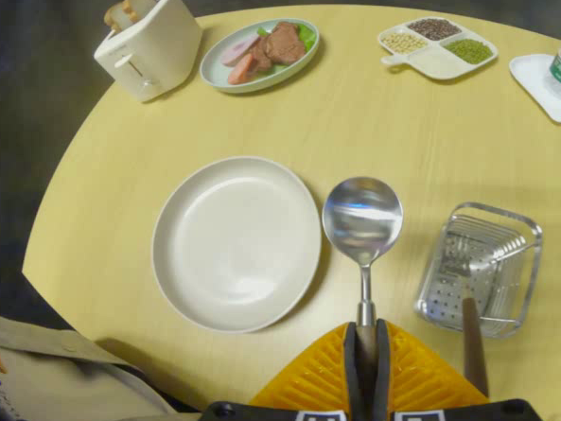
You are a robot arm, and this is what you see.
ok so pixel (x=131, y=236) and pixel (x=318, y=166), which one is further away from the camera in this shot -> Looks like pixel (x=131, y=236).
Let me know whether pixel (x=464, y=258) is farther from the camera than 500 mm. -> No
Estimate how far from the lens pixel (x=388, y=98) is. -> Roughly 367 mm from the viewpoint.
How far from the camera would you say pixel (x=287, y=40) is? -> I'd estimate 441 mm.
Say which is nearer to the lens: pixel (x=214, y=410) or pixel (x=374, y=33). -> Going with pixel (x=214, y=410).
